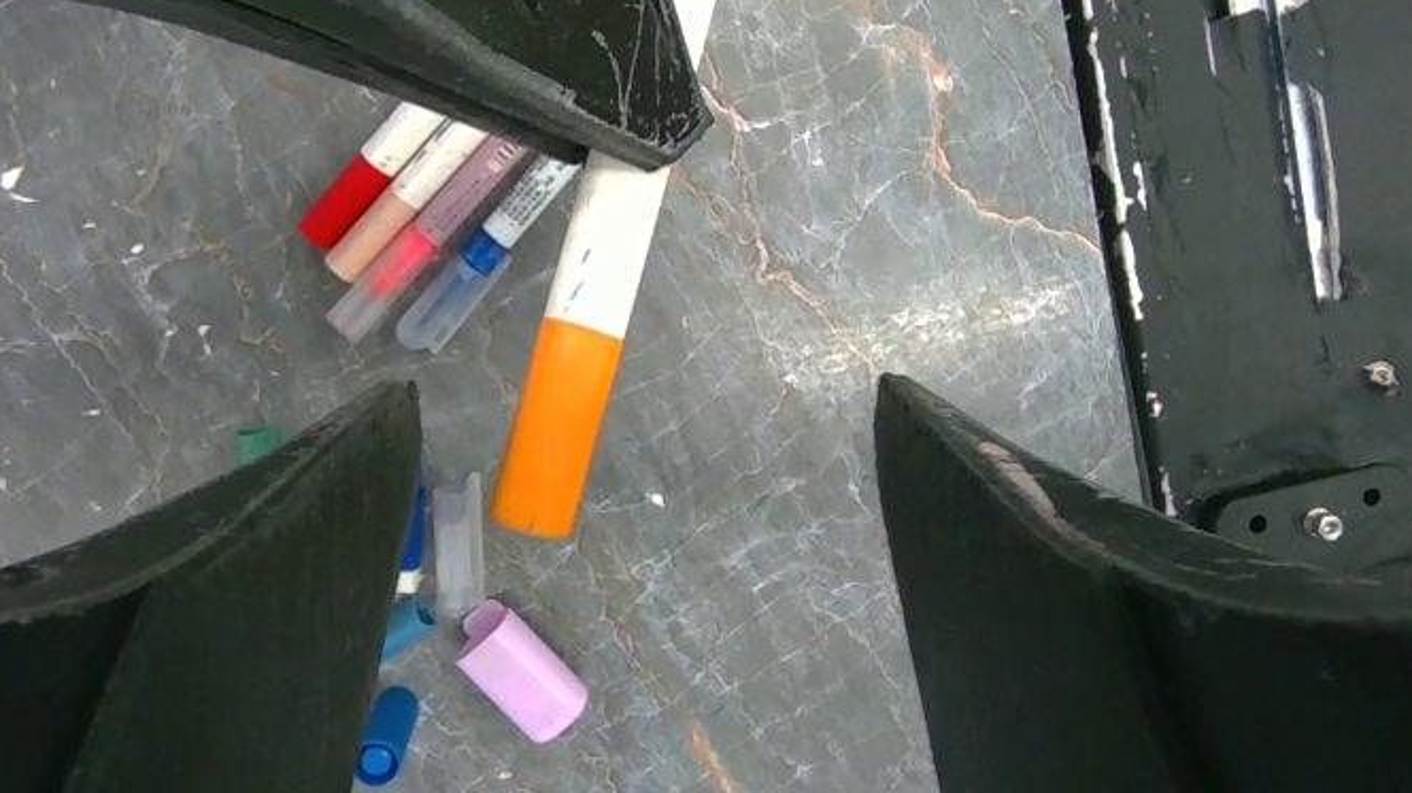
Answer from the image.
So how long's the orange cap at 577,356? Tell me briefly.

Around 0.030m, longest side.

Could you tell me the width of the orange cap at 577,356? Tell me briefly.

It measures about 0.012m.

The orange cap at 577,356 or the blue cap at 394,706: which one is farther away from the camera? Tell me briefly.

The blue cap, it's more distant.

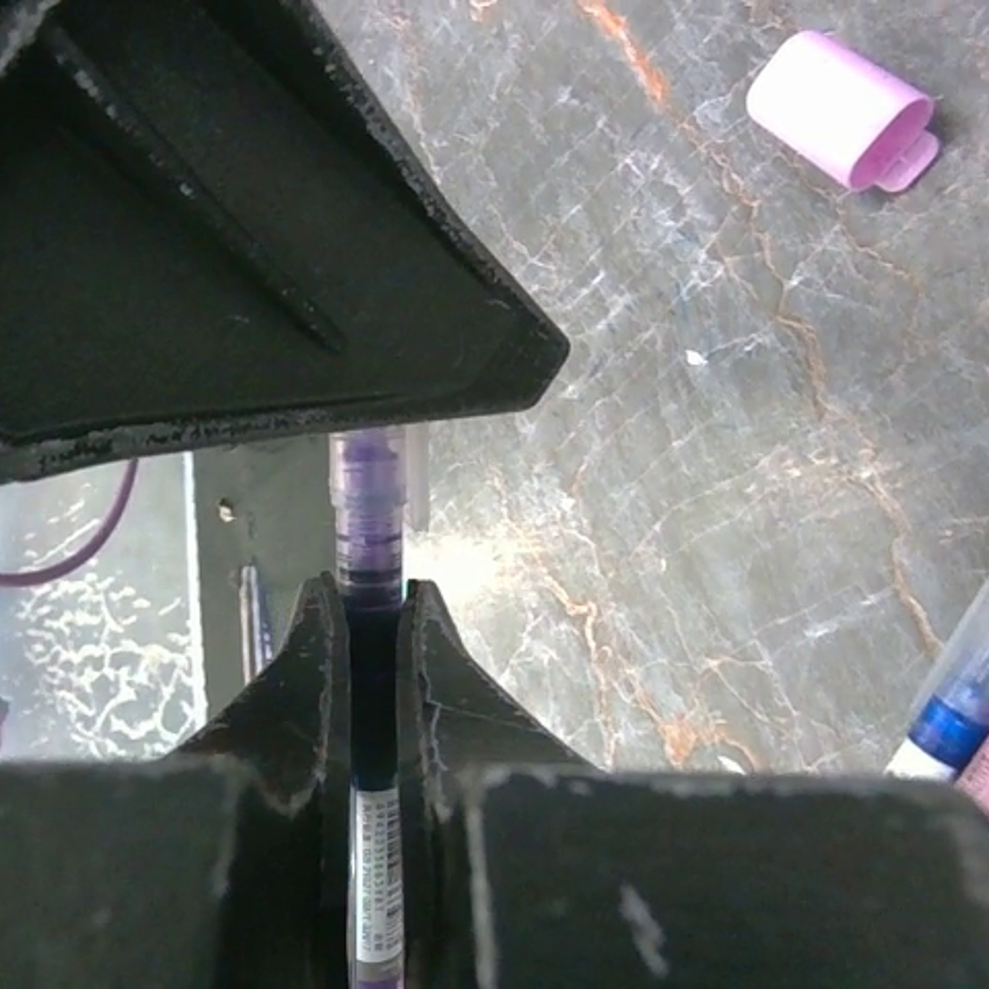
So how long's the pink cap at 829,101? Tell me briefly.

Around 0.045m, longest side.

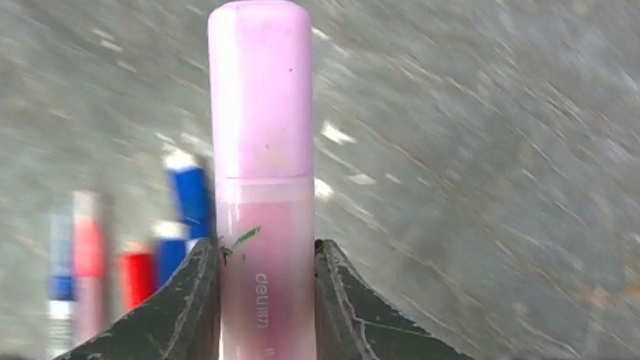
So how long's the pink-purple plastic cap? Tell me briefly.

Around 0.040m, longest side.

